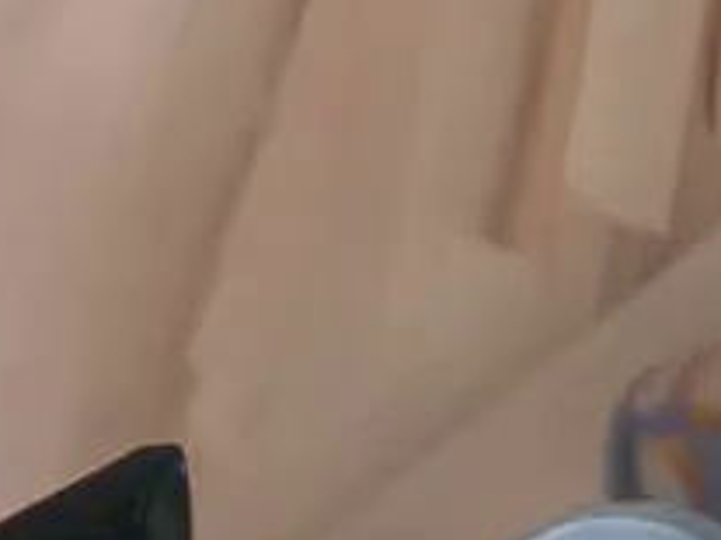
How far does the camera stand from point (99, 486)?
96 mm

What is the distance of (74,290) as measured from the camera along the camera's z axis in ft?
0.96

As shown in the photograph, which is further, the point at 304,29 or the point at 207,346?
the point at 304,29

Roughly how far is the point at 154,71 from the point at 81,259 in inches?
2.37

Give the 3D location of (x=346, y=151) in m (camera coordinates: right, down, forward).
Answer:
(-0.003, -0.034, 0.332)

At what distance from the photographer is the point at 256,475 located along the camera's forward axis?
0.29m

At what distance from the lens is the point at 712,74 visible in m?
0.39

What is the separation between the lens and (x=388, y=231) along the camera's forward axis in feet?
1.07

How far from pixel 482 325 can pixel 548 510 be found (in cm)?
7.5

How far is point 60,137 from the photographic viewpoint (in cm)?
30.7

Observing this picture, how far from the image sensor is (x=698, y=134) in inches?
14.96

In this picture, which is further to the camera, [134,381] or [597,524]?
[134,381]

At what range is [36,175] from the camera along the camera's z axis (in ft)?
0.99

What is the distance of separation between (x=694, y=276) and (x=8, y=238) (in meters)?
0.18

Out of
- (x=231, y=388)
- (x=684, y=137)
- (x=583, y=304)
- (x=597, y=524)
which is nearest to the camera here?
(x=597, y=524)

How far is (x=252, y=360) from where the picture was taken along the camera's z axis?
30.1 centimetres

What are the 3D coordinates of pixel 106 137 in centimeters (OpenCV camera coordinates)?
(-6.7, -3.5, 31.1)

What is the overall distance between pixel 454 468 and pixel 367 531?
2.6 centimetres

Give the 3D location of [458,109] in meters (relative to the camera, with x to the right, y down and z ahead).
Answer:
(0.031, -0.050, 0.351)

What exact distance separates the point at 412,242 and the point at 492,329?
0.03 meters

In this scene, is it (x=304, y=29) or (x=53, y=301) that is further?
(x=304, y=29)

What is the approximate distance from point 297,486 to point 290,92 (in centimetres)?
11.5

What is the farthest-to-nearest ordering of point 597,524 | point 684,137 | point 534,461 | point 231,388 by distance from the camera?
point 684,137
point 231,388
point 534,461
point 597,524
